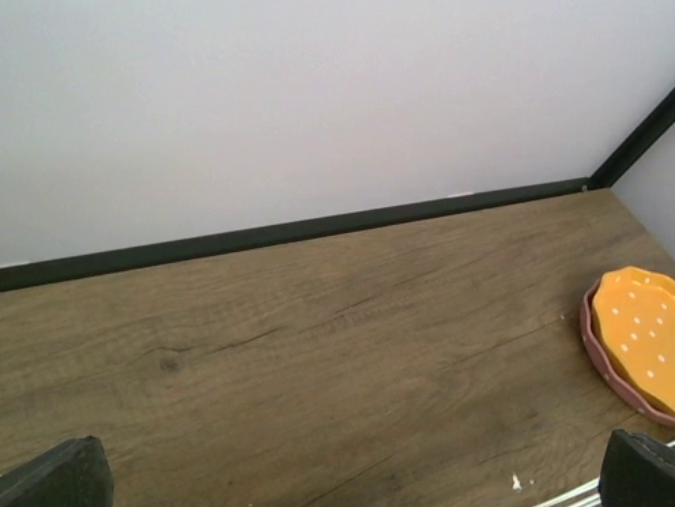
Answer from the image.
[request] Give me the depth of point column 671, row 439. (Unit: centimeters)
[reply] 52.3 centimeters.
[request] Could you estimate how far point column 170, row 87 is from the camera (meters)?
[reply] 0.384 meters.
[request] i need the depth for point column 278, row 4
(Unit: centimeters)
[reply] 37.1 centimeters.
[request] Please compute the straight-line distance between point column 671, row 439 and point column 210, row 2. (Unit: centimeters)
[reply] 57.6 centimeters.
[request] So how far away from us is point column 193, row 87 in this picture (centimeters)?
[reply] 39.2 centimeters.
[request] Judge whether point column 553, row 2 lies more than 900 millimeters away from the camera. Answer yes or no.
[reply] No.
